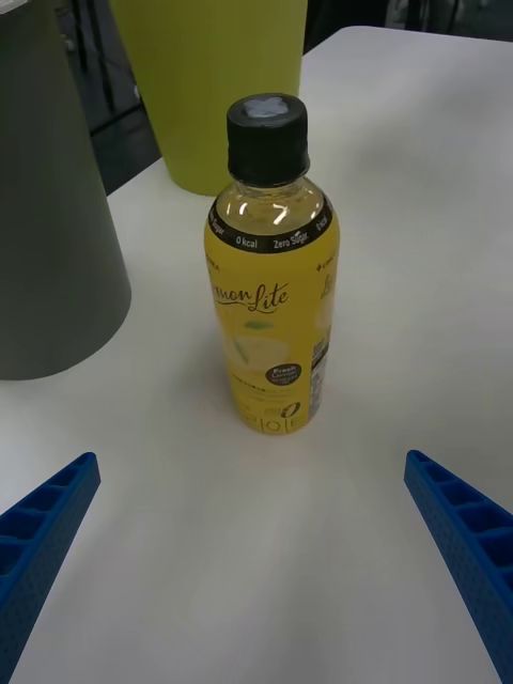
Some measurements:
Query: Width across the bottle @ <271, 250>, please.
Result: Around 5.8 centimeters, I'd say.
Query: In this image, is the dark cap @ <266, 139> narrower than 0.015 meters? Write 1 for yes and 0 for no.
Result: 0
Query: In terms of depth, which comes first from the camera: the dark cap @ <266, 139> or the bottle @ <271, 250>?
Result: the dark cap
